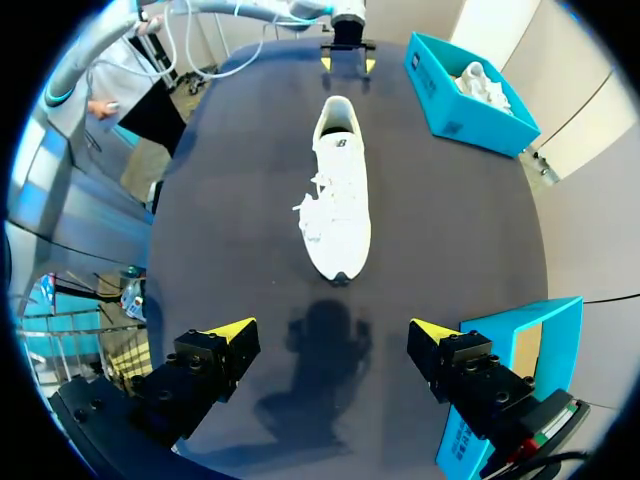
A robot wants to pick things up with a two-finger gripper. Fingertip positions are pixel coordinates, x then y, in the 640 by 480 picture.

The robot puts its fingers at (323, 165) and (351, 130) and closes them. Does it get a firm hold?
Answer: No

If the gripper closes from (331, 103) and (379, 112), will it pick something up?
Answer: No

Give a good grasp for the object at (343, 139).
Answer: [[308, 184], [370, 182]]

